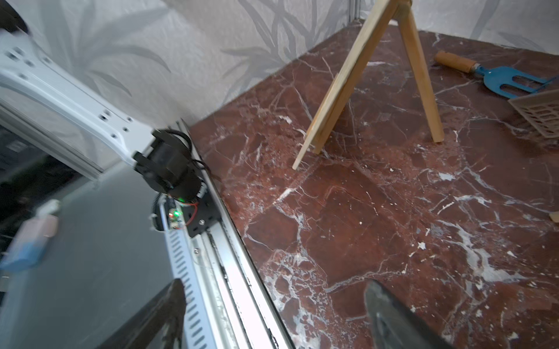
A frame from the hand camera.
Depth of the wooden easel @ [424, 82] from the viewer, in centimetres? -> 29.8 cm.
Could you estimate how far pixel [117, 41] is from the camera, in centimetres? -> 47.7 cm.
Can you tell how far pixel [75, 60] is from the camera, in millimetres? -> 462 mm.
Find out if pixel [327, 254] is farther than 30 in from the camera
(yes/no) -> No.
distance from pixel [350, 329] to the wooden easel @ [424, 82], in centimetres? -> 34.6 cm.
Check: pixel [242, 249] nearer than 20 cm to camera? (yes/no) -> No.
